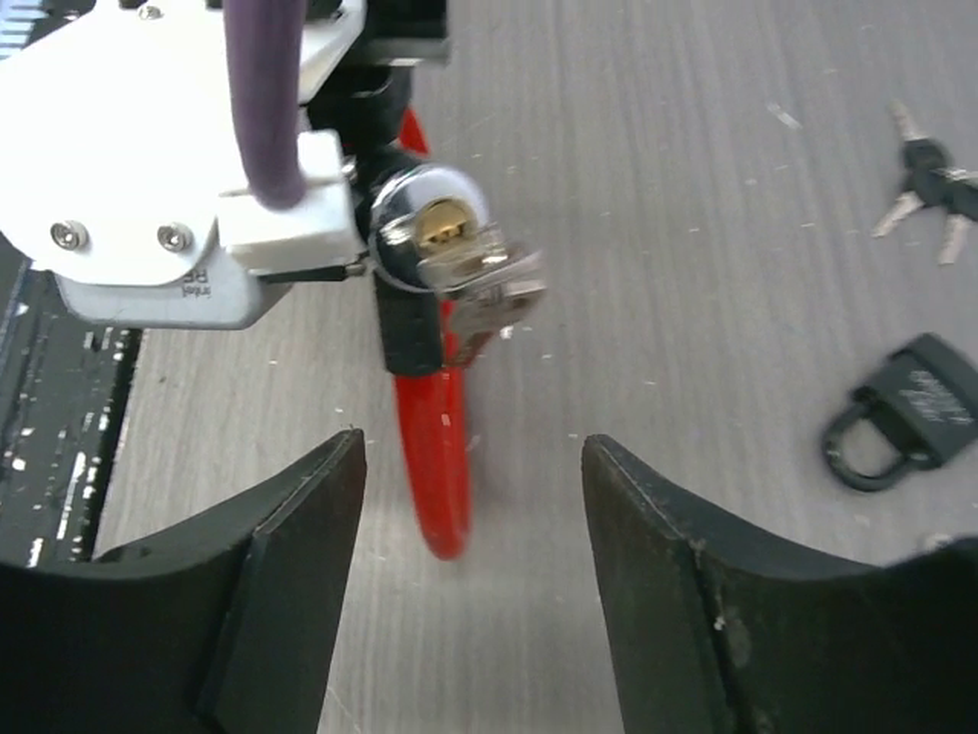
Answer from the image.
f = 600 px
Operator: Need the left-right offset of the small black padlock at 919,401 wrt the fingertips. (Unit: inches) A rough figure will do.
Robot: 9 in right.
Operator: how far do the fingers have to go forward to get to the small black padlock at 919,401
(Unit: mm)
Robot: Around 96 mm.
